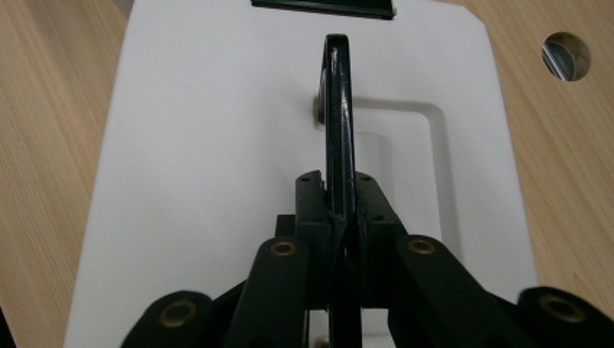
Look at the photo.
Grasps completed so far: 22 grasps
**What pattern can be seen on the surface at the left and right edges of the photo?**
It has a light brown wood grain pattern.

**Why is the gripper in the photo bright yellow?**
The gripper isn't yellow; it is black with brass-coloured fittings at its joints.

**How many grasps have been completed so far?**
22 grasps

**how far away is the point at <51, 316> from the camera in this shot
A rough figure will do.**
about 23 cm

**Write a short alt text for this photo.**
A black robotic gripper holds a thin, dark, upright object over a white panel on a wooden surface.

